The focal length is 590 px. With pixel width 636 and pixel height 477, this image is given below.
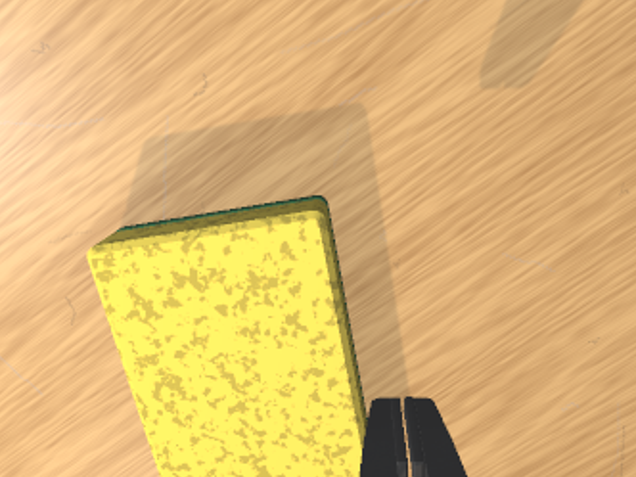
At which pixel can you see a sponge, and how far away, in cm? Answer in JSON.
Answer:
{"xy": [240, 363], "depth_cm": 17.6}

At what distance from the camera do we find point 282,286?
169 millimetres

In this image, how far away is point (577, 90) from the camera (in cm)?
17.6

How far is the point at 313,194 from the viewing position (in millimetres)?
188

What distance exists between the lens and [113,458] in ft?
0.710

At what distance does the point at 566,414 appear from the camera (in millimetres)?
203

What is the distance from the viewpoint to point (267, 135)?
0.603 ft
